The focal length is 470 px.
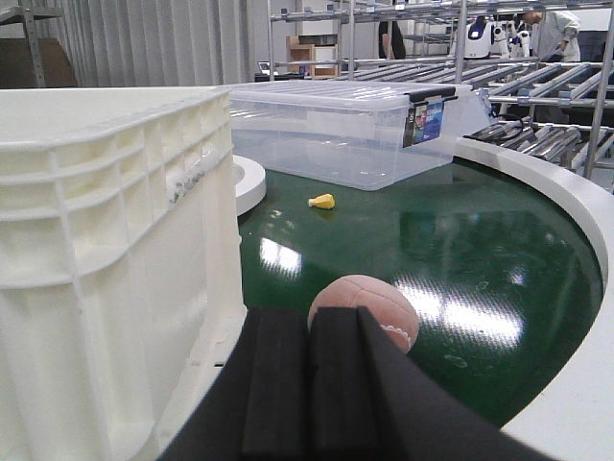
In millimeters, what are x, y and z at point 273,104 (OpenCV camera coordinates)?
(-66, -227, 971)

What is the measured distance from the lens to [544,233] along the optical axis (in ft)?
2.147

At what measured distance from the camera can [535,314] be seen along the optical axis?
18.31 inches

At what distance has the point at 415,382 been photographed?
8.6 cm

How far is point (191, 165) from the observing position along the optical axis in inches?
11.55

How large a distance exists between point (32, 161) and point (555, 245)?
615 millimetres

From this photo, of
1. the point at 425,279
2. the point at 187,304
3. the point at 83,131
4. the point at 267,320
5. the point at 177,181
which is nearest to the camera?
the point at 267,320

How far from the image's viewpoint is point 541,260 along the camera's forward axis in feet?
1.886

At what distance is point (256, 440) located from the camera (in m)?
0.074

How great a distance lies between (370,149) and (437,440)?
0.802m

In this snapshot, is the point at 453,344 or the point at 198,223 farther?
the point at 453,344

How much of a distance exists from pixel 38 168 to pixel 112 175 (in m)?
0.032

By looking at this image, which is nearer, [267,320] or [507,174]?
[267,320]

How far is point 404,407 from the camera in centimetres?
7.8

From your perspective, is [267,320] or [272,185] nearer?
[267,320]

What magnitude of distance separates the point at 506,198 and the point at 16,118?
2.328ft

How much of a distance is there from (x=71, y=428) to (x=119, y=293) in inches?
2.35

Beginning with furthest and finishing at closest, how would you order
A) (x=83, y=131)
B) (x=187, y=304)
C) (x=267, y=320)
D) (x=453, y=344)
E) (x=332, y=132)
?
(x=332, y=132)
(x=453, y=344)
(x=187, y=304)
(x=83, y=131)
(x=267, y=320)

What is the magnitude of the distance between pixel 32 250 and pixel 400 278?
43.2 centimetres

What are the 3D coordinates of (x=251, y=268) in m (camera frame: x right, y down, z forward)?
(-0.067, 0.066, 0.588)

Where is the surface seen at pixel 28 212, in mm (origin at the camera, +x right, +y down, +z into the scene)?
(-96, -1, 166)

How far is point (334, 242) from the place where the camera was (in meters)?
0.658

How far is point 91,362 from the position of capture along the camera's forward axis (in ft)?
0.639
